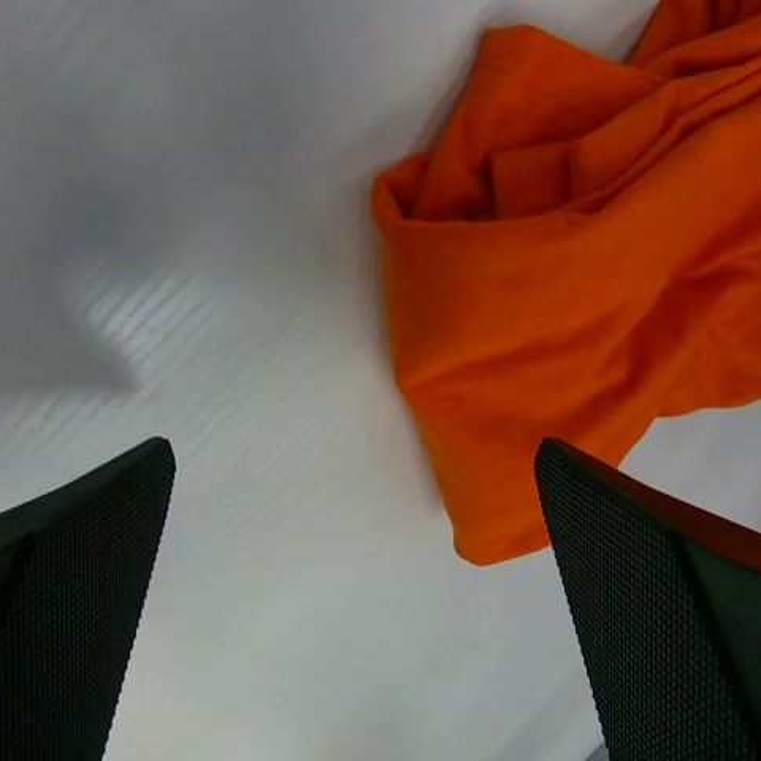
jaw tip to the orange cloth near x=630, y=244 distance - 3.6in
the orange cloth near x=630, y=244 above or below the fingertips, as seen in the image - above
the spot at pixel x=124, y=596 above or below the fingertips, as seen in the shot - below
